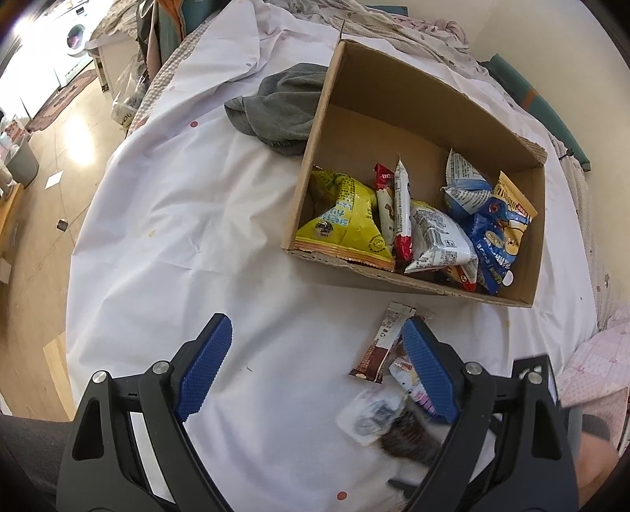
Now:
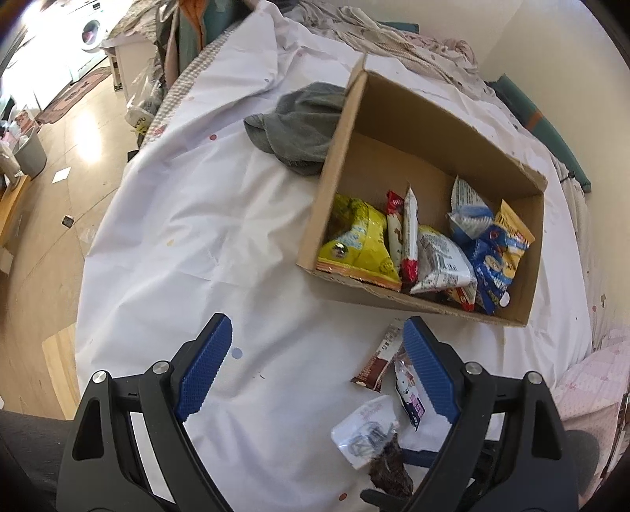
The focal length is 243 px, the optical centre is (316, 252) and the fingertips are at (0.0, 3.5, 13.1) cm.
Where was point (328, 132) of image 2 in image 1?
[312, 110]
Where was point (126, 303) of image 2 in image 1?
[109, 298]
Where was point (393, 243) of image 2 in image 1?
[385, 220]
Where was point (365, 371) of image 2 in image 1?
[364, 362]
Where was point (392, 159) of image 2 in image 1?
[380, 133]
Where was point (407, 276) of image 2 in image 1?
[400, 254]
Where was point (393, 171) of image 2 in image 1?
[382, 146]
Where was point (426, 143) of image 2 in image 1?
[415, 114]
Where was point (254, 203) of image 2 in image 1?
[236, 187]
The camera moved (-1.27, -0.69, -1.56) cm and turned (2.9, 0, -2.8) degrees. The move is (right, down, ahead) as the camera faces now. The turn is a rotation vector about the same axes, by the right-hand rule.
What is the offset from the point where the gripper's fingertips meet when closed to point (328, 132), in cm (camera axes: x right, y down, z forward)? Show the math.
In image 1: (312, 110)
Lens distortion: too large to triangulate
Estimated depth ≈ 29.5 cm
Right of the camera ≈ 1.6 cm
Down from the camera ≈ -16.0 cm
From the fingertips = (right, down, depth) - fingertips = (1.6, -16.0, 29.5) - (0.0, 3.5, 13.1) = (1.6, -19.5, 16.4) cm
If I closed now, would that point be between the fingertips? no
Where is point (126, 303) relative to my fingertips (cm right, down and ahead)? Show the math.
In image 1: (109, 298)
Lens distortion: too large to triangulate
Estimated depth ≈ 17.6 cm
Right of the camera ≈ -18.2 cm
Down from the camera ≈ 4.9 cm
From the fingertips = (right, down, depth) - fingertips = (-18.2, 4.9, 17.6) - (0.0, 3.5, 13.1) = (-18.2, 1.4, 4.5) cm
If I closed now, would that point be between the fingertips? no
